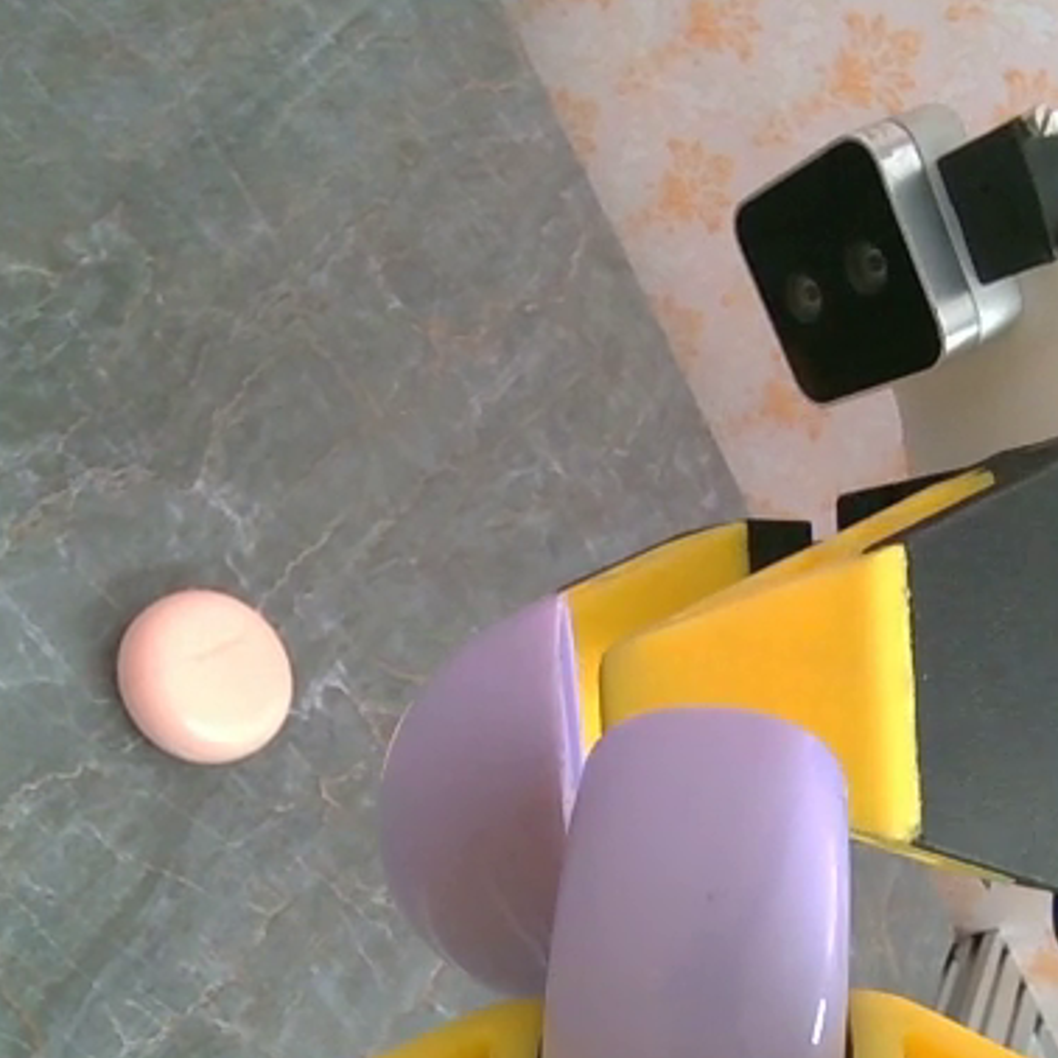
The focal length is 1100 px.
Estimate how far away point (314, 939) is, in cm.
32.5
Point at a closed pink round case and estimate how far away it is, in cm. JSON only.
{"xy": [205, 675], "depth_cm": 30.0}
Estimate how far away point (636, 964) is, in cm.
6.7
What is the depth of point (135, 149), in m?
0.366
